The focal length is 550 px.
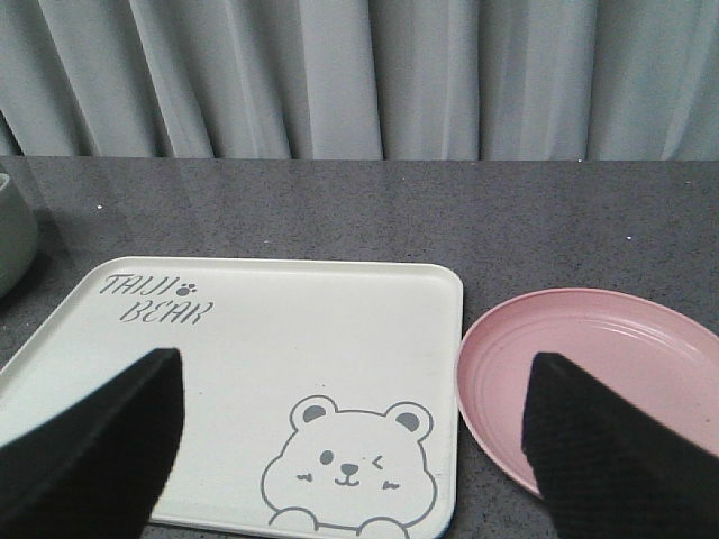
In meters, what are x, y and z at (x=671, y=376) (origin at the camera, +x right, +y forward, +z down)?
(0.226, 0.407, 0.090)

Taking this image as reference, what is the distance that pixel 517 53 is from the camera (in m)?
0.668

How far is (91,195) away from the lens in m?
0.759

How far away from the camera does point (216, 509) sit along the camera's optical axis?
1.185 ft

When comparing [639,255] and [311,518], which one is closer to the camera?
[311,518]

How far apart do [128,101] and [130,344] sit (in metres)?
0.442

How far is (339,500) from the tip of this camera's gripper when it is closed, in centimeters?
27.0

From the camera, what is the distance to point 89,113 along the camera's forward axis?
819 millimetres

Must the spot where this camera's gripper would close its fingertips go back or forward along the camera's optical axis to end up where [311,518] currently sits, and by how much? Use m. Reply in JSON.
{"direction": "forward", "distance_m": 0.229}

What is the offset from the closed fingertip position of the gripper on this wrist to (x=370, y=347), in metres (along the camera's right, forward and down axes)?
(0.010, 0.344, 0.049)

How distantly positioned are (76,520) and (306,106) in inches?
28.13

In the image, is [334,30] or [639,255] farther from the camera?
[334,30]

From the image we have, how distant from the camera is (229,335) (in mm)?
495

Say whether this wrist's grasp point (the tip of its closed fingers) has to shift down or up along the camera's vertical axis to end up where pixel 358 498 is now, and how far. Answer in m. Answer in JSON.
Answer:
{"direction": "down", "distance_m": 0.126}

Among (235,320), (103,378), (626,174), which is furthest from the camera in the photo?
(626,174)

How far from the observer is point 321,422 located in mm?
408

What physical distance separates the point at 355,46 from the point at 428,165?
0.176 m

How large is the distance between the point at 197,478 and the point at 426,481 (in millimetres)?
154

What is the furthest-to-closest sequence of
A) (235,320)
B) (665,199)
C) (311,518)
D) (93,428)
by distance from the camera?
(665,199)
(235,320)
(311,518)
(93,428)

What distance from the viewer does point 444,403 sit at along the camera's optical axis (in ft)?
1.343

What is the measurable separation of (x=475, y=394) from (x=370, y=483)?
0.323ft

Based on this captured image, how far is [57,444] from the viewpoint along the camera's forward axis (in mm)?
79

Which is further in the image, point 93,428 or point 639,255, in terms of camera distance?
point 639,255

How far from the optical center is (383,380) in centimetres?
43.6

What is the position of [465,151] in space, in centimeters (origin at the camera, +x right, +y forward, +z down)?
(14.0, 73.0, -13.3)

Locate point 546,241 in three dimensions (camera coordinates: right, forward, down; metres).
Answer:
(0.191, 0.570, -0.011)

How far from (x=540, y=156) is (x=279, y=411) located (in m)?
0.482
